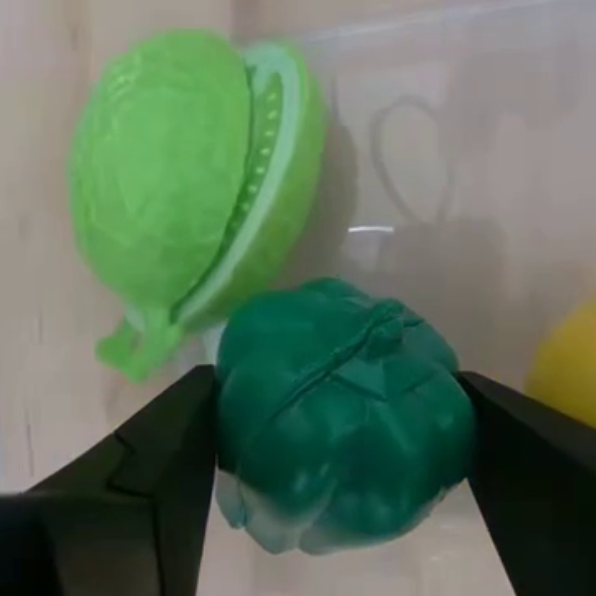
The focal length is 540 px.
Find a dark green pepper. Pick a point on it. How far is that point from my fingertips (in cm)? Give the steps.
Where the fingertips would meet: at (335, 395), depth ≈ 10.9 cm
Dark green pepper: at (343, 408), depth ≈ 8.1 cm
Ahead = object depth − fingertip depth = 8.1 − 10.9 = -2.8 cm
Right of the fingertips ≈ -0.2 cm
Down from the fingertips ≈ -0.3 cm
Total distance = √(ahead² + right² + down²) = √((-2.8)² + (-0.2)² + (-0.3)²) = 2.8 cm
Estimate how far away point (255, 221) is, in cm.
10.5
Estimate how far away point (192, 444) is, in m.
0.08
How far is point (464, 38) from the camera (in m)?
0.13
